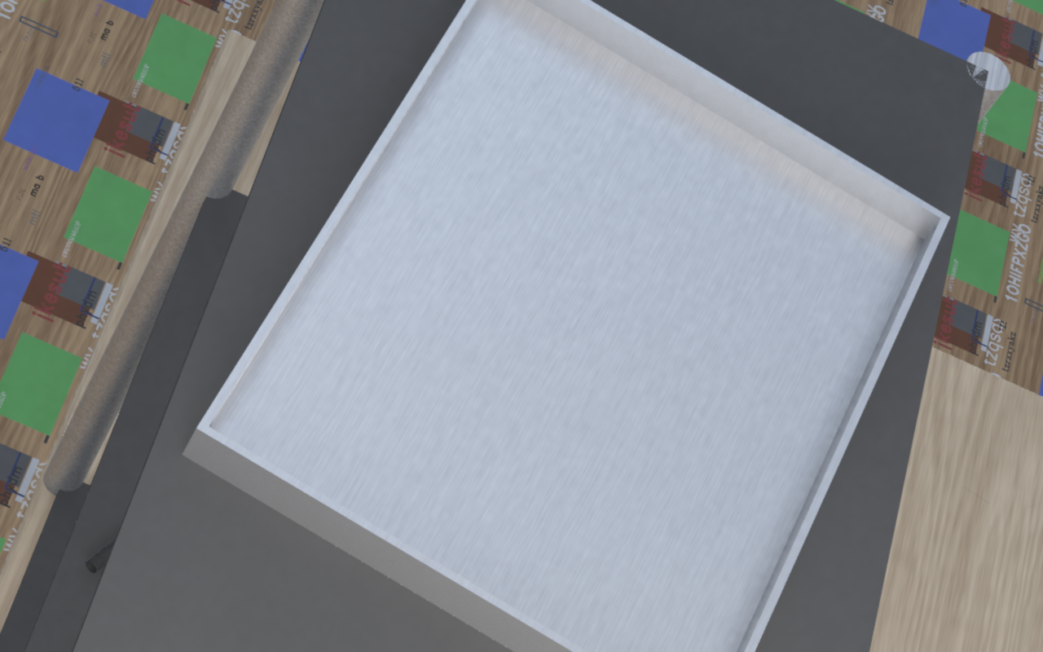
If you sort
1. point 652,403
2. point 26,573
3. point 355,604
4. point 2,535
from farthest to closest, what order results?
point 2,535 → point 26,573 → point 652,403 → point 355,604

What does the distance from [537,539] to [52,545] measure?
2.191ft

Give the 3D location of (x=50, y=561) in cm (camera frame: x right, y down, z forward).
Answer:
(-26.2, 13.1, 192.0)

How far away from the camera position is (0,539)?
2.862 m

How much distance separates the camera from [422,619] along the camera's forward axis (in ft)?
4.198

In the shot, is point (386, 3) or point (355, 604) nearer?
point (355, 604)

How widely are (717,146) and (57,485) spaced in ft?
2.019

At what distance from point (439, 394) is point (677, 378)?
0.106 meters

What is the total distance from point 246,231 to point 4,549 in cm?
155.7

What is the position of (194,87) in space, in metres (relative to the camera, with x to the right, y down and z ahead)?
(-0.304, -0.221, 3.205)

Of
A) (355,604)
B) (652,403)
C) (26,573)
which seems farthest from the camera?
(26,573)

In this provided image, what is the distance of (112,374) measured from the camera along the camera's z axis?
1.856 metres

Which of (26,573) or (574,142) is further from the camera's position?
(26,573)

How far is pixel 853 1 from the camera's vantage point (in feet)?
11.781

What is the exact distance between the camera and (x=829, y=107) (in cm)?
150.4

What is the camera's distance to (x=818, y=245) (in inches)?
57.19

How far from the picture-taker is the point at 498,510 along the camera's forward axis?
1.316 m

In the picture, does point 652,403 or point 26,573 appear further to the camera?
point 26,573

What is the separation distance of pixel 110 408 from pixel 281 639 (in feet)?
2.123

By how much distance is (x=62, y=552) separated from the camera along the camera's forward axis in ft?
6.317

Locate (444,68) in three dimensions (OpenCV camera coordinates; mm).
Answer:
(-32, -107, 1431)

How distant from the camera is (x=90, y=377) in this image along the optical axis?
2007mm

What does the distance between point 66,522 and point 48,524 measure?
11 millimetres
